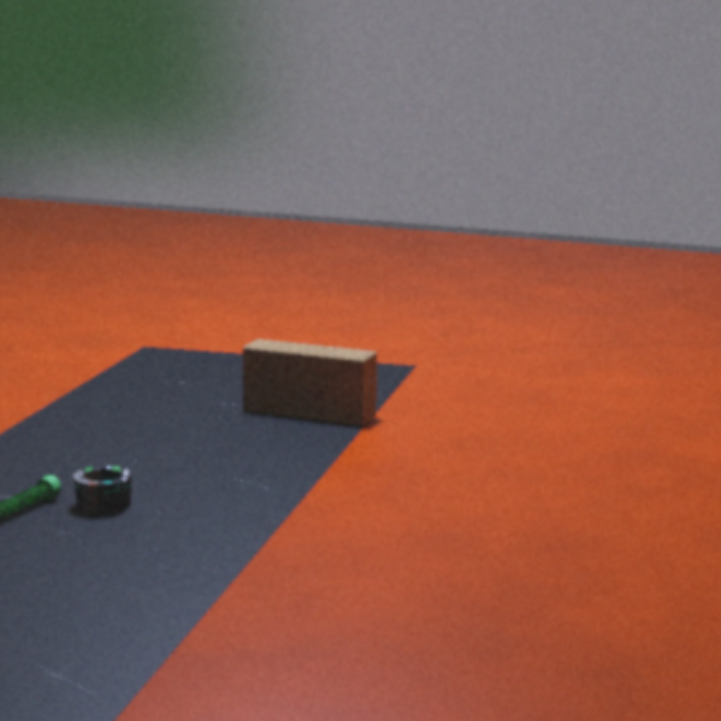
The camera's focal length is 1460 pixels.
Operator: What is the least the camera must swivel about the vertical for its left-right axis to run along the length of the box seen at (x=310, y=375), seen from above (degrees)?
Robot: 22 degrees
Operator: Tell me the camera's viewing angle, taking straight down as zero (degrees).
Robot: 76 degrees
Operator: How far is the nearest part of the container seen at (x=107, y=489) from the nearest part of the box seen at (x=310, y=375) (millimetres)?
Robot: 173 mm
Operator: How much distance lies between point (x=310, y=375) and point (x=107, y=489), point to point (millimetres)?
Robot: 201 mm
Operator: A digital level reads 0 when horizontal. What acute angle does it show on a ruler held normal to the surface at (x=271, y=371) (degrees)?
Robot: 0 degrees
